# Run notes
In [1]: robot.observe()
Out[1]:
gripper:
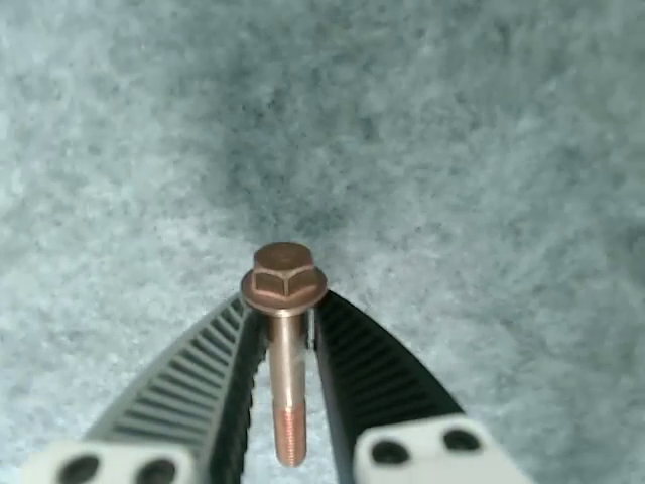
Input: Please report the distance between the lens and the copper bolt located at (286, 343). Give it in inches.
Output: 4.6
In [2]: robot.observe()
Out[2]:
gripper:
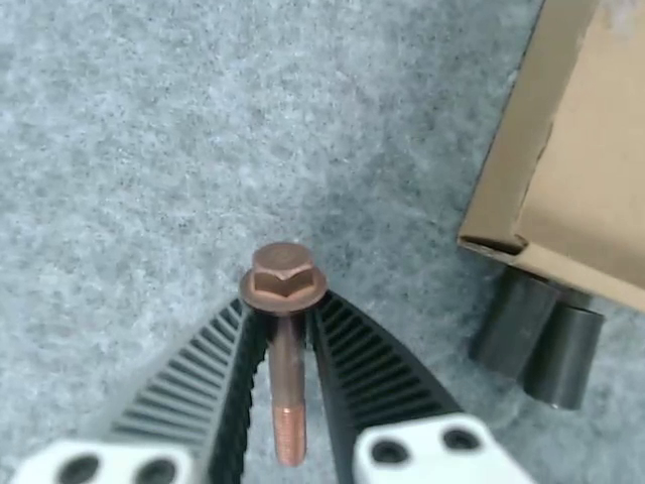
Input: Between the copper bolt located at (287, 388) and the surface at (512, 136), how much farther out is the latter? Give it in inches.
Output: 1.2
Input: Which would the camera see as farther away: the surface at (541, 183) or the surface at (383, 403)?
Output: surface at (541, 183)
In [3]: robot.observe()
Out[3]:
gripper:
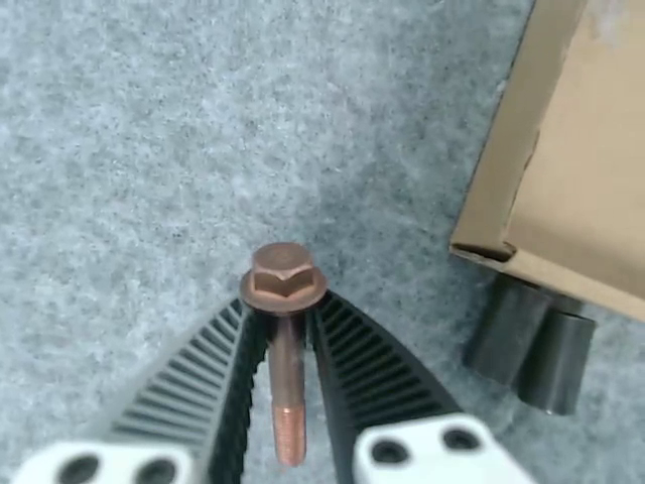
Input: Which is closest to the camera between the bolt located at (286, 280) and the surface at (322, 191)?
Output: bolt located at (286, 280)
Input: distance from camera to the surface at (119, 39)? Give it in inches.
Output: 6.2
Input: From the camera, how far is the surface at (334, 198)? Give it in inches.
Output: 6.4
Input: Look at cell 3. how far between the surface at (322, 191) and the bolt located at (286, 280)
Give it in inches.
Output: 2.5
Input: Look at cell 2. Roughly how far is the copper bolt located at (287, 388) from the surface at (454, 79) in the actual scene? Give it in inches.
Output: 4.8
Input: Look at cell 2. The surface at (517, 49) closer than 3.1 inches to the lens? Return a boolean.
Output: False
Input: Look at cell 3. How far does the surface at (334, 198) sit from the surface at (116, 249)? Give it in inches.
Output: 3.0
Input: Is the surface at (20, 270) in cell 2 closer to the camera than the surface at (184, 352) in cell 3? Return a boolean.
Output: False
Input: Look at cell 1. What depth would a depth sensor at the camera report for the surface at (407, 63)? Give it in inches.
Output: 4.6
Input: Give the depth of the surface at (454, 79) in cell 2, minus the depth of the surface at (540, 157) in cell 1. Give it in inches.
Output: 1.2
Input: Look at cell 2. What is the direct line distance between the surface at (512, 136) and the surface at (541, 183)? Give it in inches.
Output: 1.2
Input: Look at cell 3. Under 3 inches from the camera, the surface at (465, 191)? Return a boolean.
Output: False
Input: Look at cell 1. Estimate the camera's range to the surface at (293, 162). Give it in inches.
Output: 5.0
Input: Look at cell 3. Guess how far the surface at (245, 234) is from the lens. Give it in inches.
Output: 6.3
